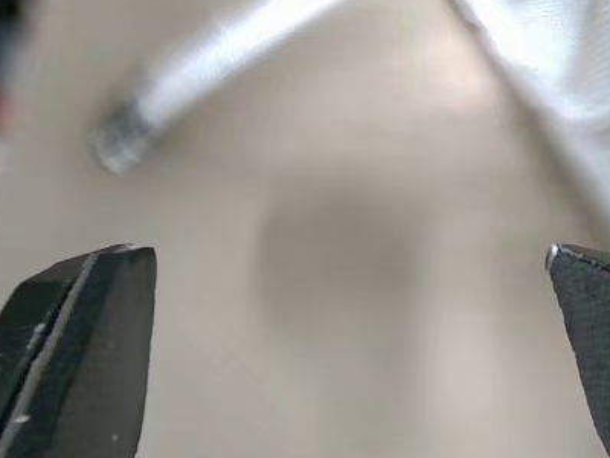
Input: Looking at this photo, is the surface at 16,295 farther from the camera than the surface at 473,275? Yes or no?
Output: no
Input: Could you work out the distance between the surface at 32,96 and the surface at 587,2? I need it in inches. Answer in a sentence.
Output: The surface at 32,96 and the surface at 587,2 are 4.9 inches apart.
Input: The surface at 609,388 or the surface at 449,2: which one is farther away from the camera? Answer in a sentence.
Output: Of the surface at 609,388 and the surface at 449,2, the more distant from the viewpoint is the surface at 449,2.
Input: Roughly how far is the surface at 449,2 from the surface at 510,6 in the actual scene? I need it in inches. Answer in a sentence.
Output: As the crow flies, the surface at 449,2 to the surface at 510,6 is 0.7 inches.
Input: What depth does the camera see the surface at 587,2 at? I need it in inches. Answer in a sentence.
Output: The surface at 587,2 has a depth from the camera of 4.7 inches.
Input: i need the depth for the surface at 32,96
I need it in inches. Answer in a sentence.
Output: The distance from the camera to the surface at 32,96 is 5.5 inches.
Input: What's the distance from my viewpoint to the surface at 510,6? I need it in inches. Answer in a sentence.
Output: The z-distance from the camera to the surface at 510,6 is 5.7 inches.
